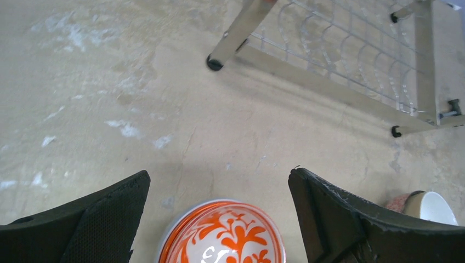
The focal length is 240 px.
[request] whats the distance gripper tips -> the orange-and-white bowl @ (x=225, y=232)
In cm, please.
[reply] About 11.7 centimeters
